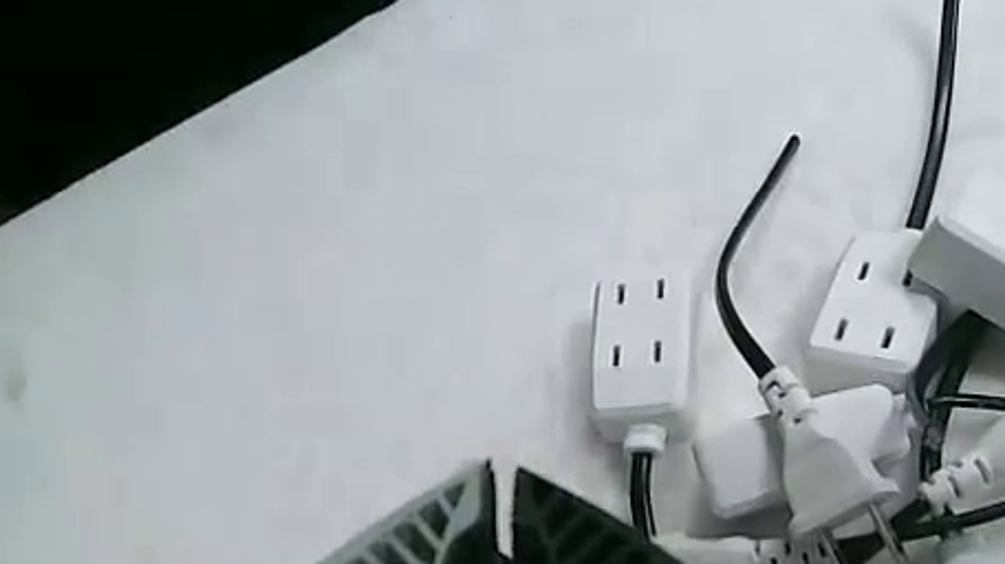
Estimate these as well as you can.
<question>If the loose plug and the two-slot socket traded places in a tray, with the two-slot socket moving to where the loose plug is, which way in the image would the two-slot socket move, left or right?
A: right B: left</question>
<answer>A</answer>
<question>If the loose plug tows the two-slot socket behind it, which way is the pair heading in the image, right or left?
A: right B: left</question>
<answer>A</answer>
